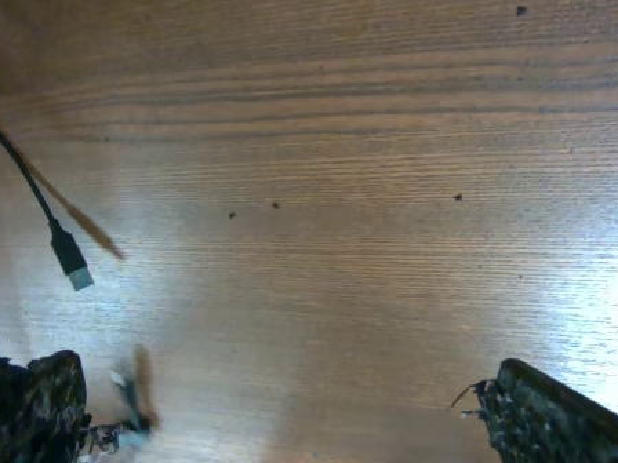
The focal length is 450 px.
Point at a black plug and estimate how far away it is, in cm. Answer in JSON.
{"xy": [65, 247], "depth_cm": 31.2}
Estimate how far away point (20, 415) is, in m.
0.072
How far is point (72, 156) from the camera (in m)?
0.282
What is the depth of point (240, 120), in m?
0.243
